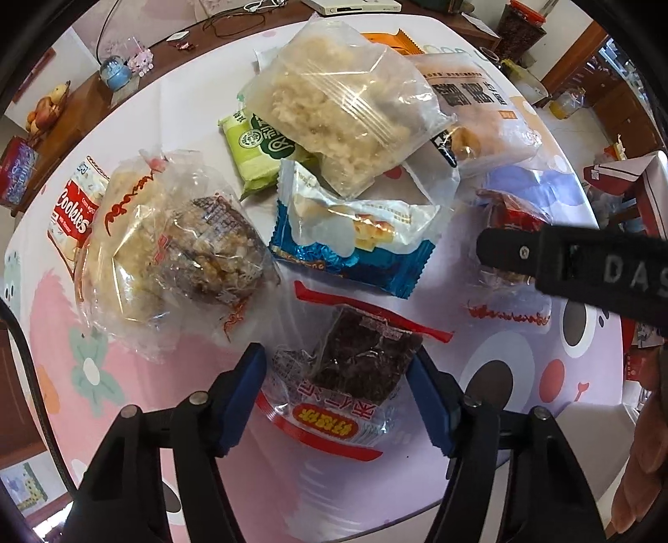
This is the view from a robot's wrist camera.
Input: Can you tell how far point (428, 333) is from the camera in millimeters?
Output: 126
Input: Distance of the blue pack from the lens in millimeters?
Output: 97
